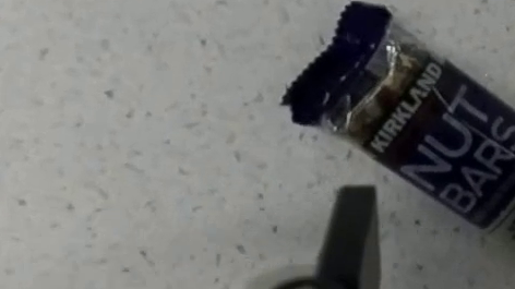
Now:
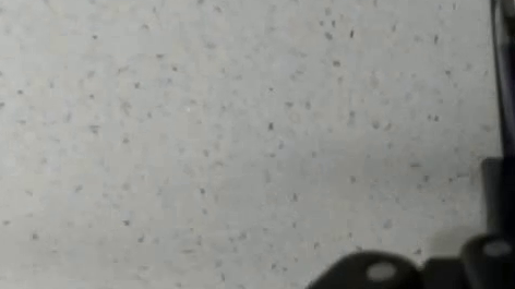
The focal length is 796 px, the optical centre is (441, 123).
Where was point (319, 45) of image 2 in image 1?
out of view
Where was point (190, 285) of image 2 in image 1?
[197, 171]
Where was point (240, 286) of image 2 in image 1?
[261, 167]
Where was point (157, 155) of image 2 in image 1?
out of view
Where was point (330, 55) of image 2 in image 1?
out of view
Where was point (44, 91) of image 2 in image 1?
out of view
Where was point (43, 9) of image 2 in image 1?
out of view
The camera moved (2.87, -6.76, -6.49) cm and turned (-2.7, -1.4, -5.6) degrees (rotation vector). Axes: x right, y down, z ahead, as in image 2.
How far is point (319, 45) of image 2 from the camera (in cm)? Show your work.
In image 1: out of view, so can't triangulate
Depth: about 28.7 cm
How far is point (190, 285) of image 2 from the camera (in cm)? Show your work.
In image 1: (197, 171)
Lens distortion: small
Corrected for the turn = (197, 171) rotated by (2.7, 1.4, 5.6) degrees = (217, 110)
Disparity in y = 110 - 285 = -175 px
Pixels from centre = 110 - 123 = -13 px
Depth = (focal length * move down - pixels from centre * move ahead) / disparity = (796 * (-6.76) - (-13) * (-6.49)) / (-175) = (-5380.96 - 84.37) / (-175) = -5465.33 / (-175) = 31.2 cm
